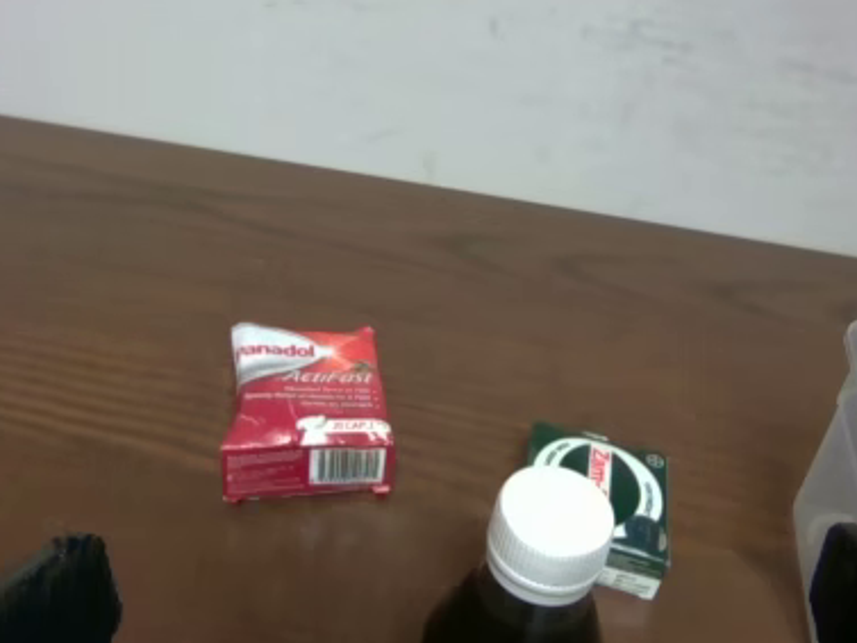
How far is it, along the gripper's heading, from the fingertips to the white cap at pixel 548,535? About 0.062 m
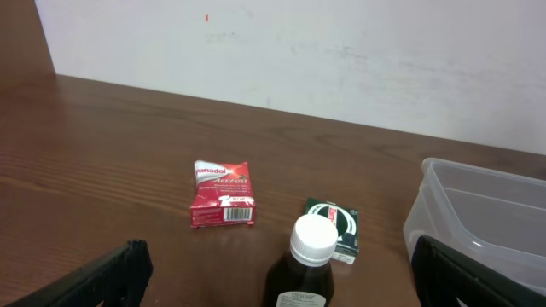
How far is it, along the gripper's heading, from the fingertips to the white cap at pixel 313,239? About 0.063 m
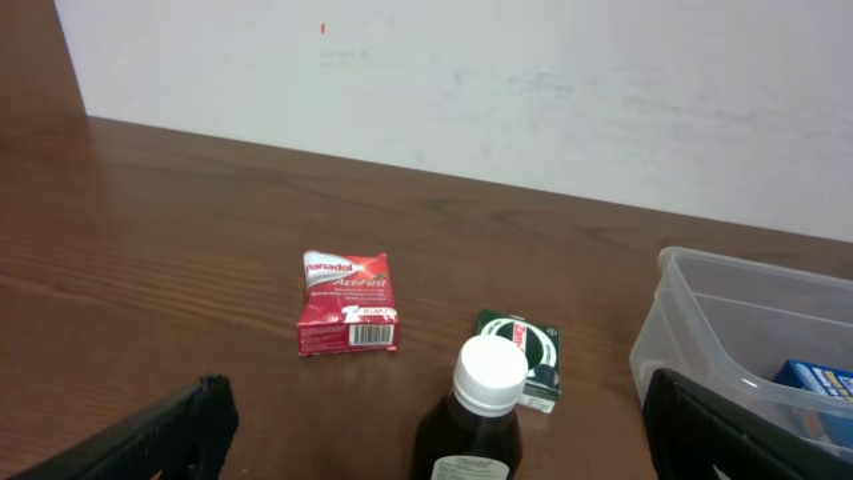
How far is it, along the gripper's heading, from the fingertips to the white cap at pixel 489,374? About 0.063 m
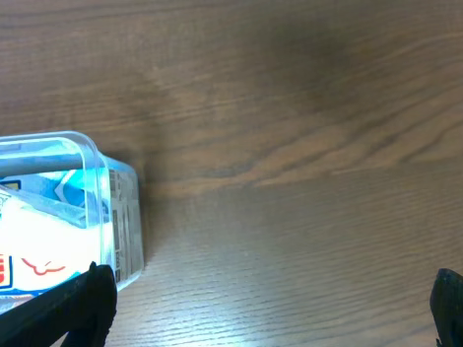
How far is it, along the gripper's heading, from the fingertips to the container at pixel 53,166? About 0.179 m
